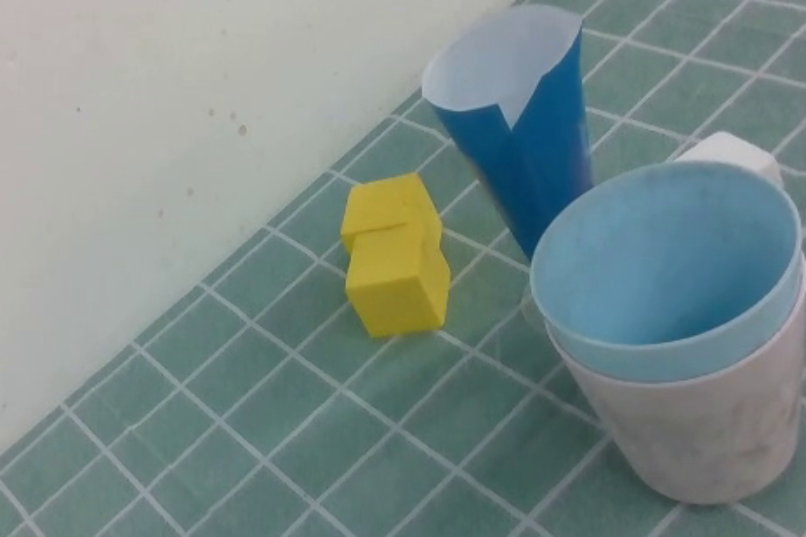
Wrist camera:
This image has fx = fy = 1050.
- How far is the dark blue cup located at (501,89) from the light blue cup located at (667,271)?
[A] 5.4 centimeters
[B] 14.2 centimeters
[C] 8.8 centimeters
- C
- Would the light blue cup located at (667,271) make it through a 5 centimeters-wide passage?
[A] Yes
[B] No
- B
